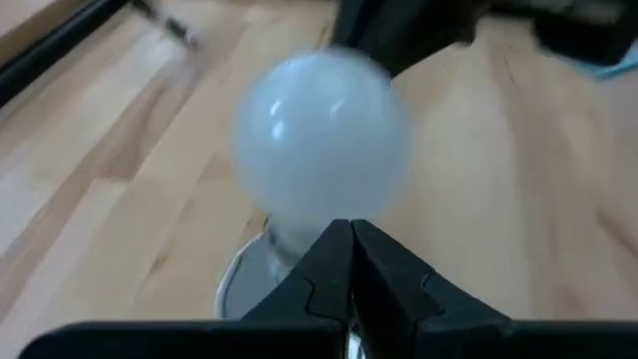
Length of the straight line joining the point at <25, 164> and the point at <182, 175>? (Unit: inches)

roughly 4.6 inches

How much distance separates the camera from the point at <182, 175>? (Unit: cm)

roughly 28.9 centimeters

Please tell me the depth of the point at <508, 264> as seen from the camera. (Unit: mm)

roughly 250 millimeters

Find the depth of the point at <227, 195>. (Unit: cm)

roughly 27.8 centimeters

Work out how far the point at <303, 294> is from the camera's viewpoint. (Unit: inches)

roughly 2.6 inches

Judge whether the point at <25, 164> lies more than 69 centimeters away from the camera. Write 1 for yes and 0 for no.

0

